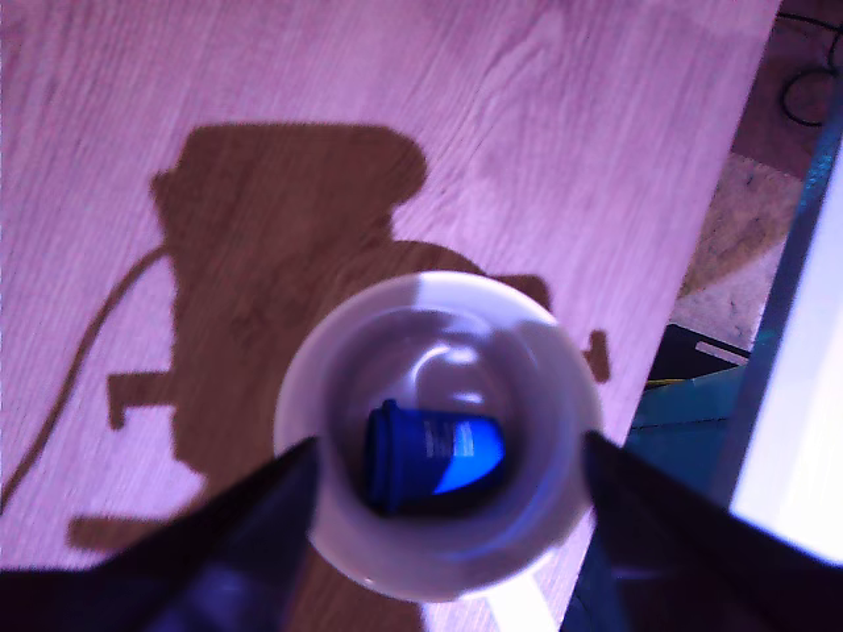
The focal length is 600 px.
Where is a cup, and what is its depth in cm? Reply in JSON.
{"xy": [457, 342], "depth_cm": 19.6}
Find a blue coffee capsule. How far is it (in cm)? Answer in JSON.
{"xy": [426, 454], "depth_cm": 16.8}
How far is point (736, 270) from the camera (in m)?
1.035
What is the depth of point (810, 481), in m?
0.232
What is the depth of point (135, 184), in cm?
23.1
